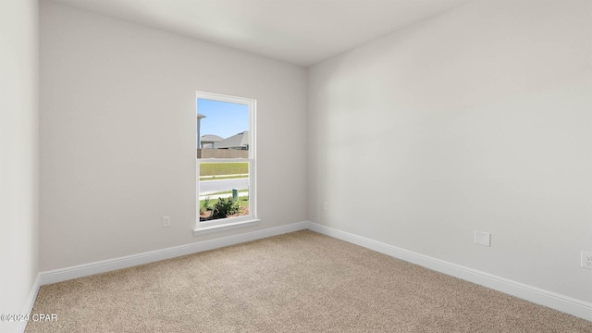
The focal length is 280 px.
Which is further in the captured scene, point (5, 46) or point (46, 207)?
point (46, 207)

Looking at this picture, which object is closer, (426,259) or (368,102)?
(426,259)

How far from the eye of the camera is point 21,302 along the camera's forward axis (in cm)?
181

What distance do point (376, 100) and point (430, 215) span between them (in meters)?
1.46

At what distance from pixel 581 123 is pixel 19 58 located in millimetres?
3802

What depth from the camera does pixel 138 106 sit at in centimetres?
296

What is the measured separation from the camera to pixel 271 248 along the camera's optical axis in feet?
11.4

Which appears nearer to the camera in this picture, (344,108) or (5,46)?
(5,46)

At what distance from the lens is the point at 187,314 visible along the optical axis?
6.57ft

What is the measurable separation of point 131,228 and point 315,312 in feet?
7.01

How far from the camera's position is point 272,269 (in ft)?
9.25

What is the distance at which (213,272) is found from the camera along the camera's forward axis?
2.75 metres

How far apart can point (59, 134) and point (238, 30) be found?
2044 millimetres

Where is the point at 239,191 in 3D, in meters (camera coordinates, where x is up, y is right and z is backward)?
(-0.36, -0.80, -3.87)

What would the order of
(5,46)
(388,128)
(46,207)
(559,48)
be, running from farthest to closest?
(388,128) > (46,207) > (559,48) > (5,46)

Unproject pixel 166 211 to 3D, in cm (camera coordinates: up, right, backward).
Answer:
(-51, -148, -315)

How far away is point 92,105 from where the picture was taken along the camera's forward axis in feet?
8.88

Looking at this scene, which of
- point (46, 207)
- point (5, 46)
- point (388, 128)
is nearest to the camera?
point (5, 46)

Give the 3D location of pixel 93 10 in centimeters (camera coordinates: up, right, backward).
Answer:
(151, -196, -268)

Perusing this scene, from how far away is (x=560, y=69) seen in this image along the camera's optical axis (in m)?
2.05

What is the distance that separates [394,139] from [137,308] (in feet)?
9.61

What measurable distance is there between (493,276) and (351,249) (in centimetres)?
146

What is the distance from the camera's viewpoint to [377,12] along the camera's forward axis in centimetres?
273
